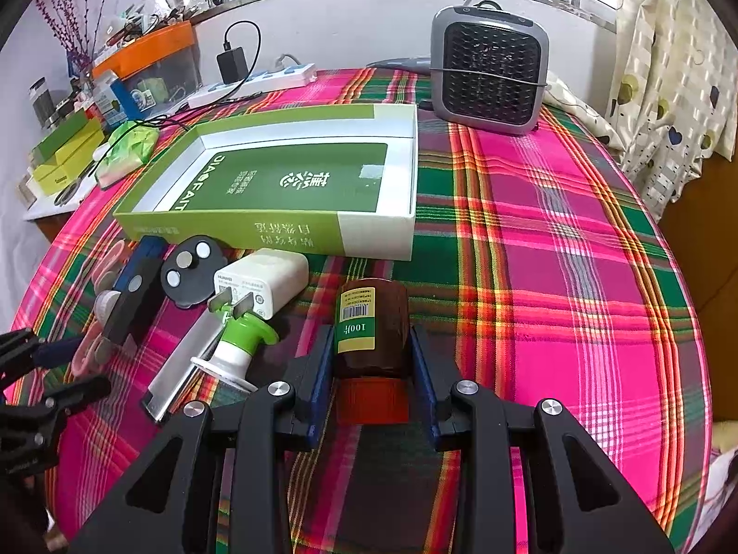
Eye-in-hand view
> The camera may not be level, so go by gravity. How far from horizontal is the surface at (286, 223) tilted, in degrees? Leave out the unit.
90
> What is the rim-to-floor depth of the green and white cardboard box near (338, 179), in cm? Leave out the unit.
3.2
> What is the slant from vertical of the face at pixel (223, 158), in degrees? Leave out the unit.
89
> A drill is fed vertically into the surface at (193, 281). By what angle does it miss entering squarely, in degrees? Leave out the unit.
29
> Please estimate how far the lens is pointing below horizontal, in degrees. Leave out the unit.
55
